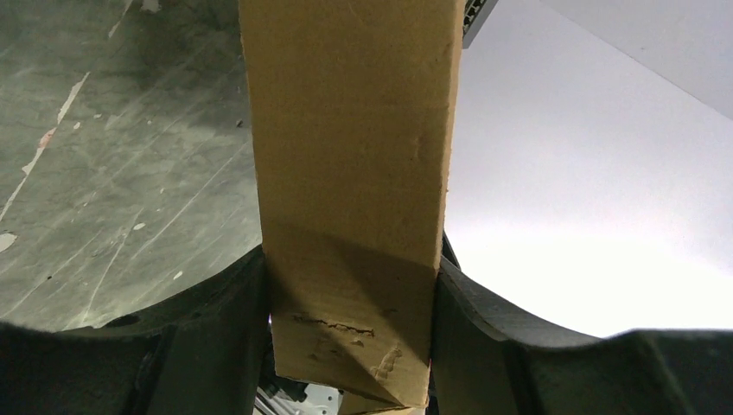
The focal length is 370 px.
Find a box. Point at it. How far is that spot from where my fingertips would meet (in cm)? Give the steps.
Where the fingertips would meet: at (350, 253), depth ≈ 14.9 cm
Box: at (352, 60), depth ≈ 9.5 cm
Ahead = object depth − fingertip depth = 9.5 − 14.9 = -5.4 cm
Right of the fingertips ≈ 0.3 cm
Down from the fingertips ≈ -5.5 cm
Straight-line distance = √(ahead² + right² + down²) = √((-5.4)² + 0.3² + (-5.5)²) = 7.7 cm
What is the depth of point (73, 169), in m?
0.171
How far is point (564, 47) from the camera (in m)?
0.724
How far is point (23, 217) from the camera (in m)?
0.166
